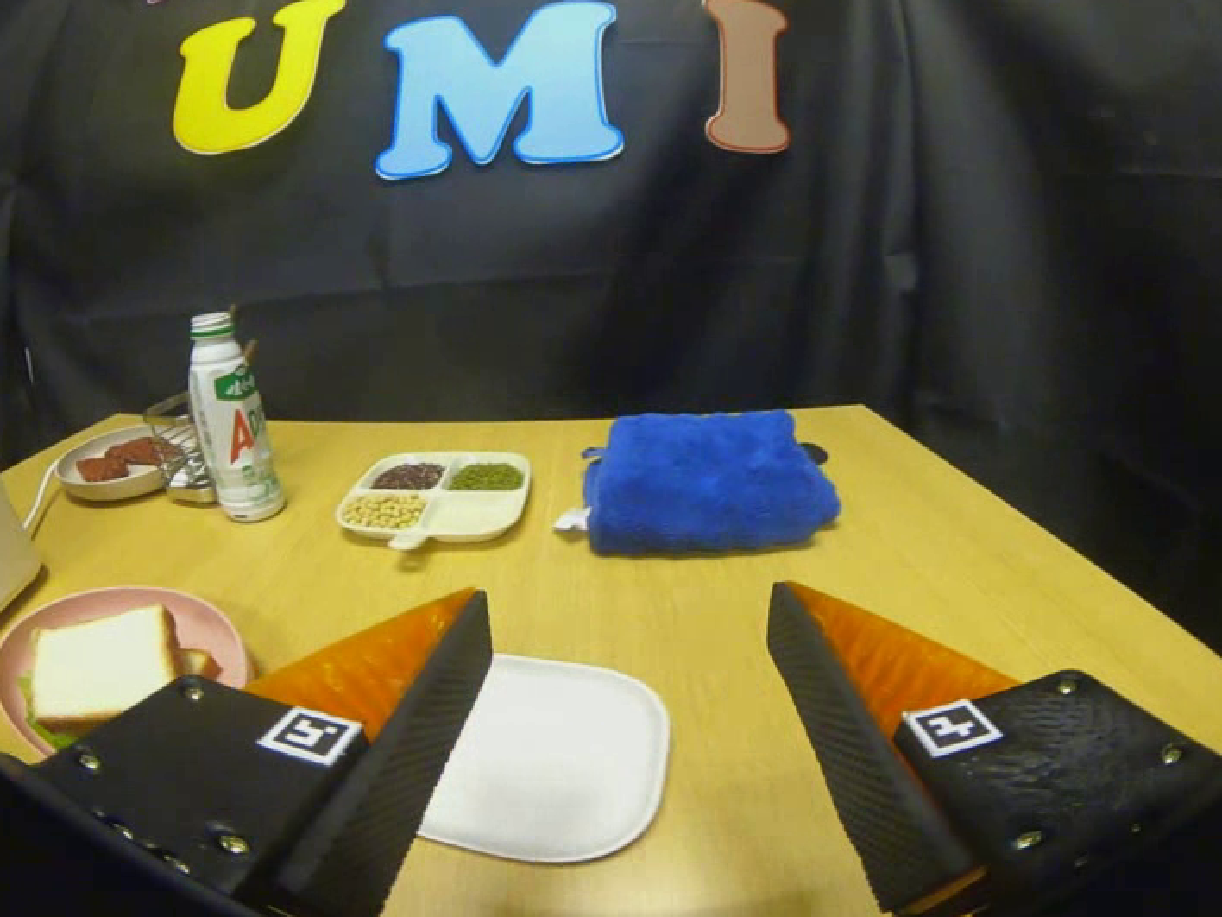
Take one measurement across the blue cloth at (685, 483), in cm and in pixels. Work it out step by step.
Physical span ≈ 18.4 cm
Endpoints: (583, 486), (827, 479)
Span in pixels = sqrt((827 - 583)^2 + (486 - 479)^2) = 244 px
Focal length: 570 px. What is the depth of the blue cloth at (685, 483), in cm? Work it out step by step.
Depth = focal length * physical span / span in pixels = 570 * 18.4 / 244 = 43.0 cm
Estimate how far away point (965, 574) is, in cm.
33.3
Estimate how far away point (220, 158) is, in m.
0.652
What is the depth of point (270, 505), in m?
0.433
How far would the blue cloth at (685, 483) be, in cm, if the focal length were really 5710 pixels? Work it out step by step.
Depth = focal length * physical span / span in pixels = 5710 * 18.4 / 244 = 430.6 cm
